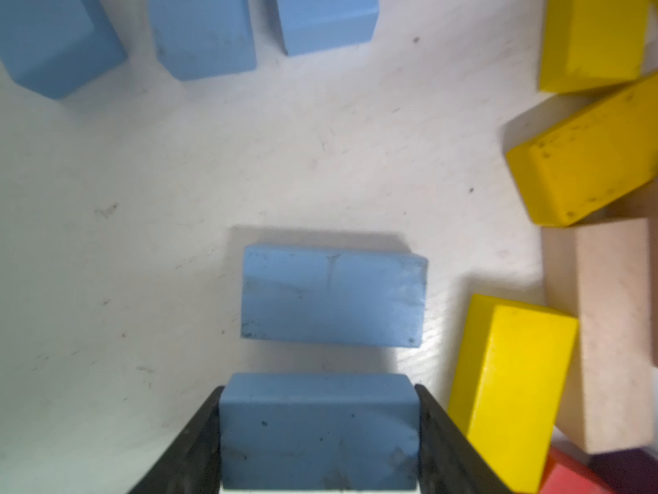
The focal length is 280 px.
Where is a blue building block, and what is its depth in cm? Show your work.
Pixel: (201, 29)
Endpoints: (155, 41), (251, 28)
Size in the image = √((251 - 155)² + (41 - 28)²) = 97 px
Physical size ≈ 2.9 cm
Depth = focal length × physical size / size in the image = 280 × 2.9 / 97 = 8.4 cm
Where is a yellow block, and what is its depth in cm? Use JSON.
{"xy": [516, 347], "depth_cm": 9.3}
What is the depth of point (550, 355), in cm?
9.3
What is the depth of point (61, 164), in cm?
9.9
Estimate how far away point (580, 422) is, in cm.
9.7
